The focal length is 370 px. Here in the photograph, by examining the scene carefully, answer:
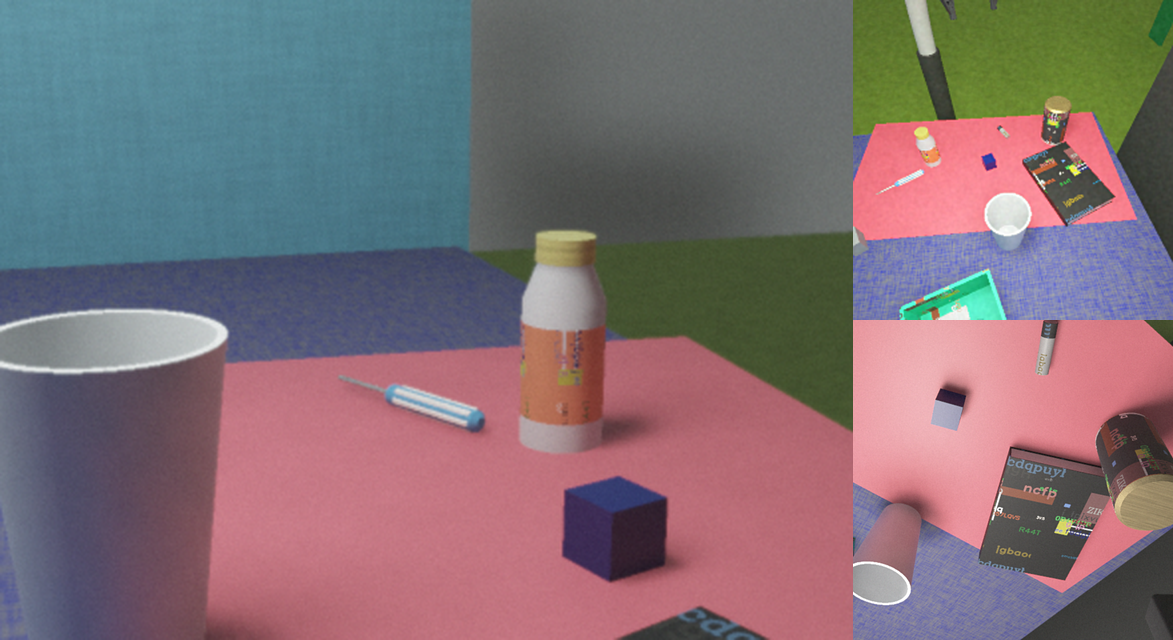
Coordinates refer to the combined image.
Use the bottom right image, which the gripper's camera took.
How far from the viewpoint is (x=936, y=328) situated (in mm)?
359

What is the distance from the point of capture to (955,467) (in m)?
0.46

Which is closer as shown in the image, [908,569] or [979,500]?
[908,569]

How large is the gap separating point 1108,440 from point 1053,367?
94mm

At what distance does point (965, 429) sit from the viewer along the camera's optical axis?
42.7cm

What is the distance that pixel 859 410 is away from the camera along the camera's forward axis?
415 millimetres

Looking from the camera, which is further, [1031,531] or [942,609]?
[942,609]

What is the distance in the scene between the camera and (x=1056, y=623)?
3.002ft

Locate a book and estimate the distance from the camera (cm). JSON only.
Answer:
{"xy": [1043, 513], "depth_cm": 47.4}

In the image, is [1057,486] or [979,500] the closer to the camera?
[1057,486]

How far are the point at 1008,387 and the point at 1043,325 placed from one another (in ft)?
0.24

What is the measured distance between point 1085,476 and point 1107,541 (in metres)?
0.14

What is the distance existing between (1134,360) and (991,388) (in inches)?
5.82

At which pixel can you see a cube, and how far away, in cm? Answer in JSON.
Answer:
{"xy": [947, 409], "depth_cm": 38.0}

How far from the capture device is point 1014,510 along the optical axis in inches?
18.58

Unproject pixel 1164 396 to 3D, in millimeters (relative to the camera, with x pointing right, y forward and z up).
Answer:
(160, 399, 88)

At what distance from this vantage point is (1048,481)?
17.38 inches

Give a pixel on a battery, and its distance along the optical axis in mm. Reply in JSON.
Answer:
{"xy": [1046, 346], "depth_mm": 355}

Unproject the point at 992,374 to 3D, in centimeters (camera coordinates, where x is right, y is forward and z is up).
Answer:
(-2.2, 38.6, 11.2)

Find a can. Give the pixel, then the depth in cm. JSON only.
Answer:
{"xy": [1141, 473], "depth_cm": 32.2}

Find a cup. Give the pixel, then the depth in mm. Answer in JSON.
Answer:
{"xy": [888, 552], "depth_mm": 420}

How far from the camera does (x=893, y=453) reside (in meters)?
0.45
